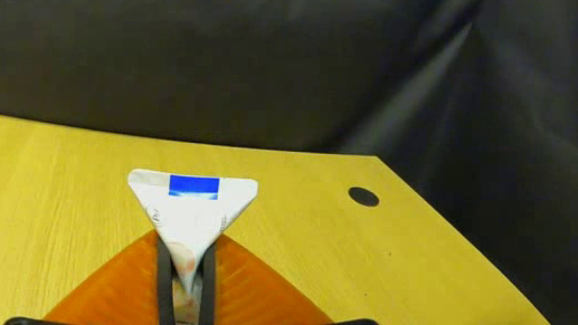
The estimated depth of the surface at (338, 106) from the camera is 63.9 centimetres.
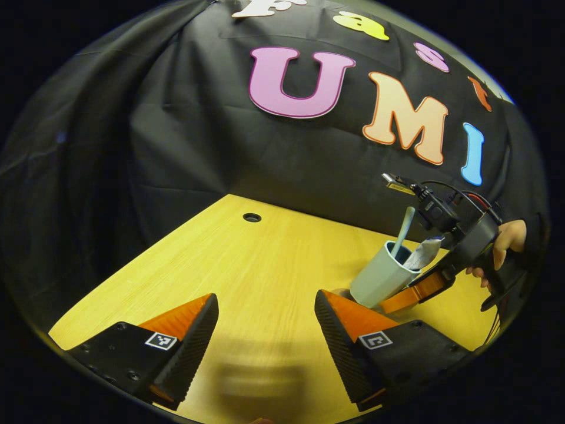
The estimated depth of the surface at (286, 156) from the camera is 56.1 centimetres.
